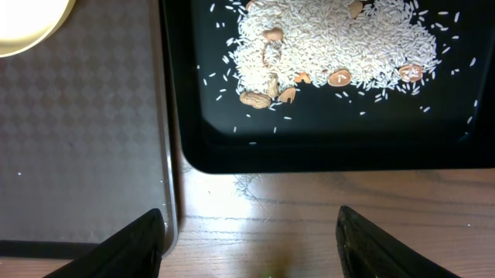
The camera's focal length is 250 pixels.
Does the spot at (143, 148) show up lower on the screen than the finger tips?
no
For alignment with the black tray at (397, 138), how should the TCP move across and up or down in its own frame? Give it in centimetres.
right: 14.2, down: 2.6
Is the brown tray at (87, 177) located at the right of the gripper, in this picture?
no
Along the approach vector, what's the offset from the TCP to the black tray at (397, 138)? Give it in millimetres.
141
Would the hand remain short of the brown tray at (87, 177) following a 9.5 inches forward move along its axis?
no
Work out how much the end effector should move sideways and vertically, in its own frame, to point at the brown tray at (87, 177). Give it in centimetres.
left: 16.7, down: 7.5
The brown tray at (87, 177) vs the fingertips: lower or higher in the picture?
higher
